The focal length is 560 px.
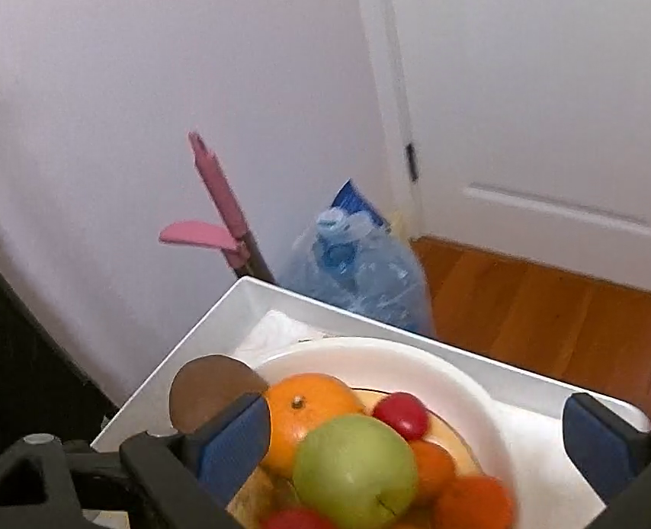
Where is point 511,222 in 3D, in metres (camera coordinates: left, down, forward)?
(-0.465, -0.108, 1.374)

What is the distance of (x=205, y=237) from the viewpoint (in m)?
0.579

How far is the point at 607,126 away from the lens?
104.2cm

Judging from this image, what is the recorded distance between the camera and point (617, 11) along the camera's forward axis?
2.850 feet

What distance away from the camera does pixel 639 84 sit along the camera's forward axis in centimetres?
93.5

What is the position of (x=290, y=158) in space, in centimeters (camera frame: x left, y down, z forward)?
(7.3, -21.5, 114.2)

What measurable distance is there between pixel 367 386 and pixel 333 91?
0.972m

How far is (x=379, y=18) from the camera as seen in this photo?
1.180 metres

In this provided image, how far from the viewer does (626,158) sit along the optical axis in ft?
3.484

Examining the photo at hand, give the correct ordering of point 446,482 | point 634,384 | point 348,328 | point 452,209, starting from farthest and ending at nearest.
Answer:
point 452,209
point 634,384
point 348,328
point 446,482

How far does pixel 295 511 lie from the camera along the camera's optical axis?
0.701 feet

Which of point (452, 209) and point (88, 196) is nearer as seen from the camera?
point (88, 196)

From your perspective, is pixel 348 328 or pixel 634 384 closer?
pixel 348 328

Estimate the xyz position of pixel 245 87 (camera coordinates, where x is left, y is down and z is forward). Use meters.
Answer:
(0.151, -0.317, 0.985)

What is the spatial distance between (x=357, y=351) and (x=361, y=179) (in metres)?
1.084

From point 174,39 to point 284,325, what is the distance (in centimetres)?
63.2

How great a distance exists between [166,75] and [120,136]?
12.3 cm

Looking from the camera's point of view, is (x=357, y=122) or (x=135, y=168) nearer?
(x=135, y=168)

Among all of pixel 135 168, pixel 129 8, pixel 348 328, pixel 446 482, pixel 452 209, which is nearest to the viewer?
pixel 446 482

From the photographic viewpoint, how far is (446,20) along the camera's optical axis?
110.1 centimetres

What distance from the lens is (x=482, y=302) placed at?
53.85 inches

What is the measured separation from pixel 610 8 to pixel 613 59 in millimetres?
106

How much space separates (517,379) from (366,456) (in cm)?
10.8
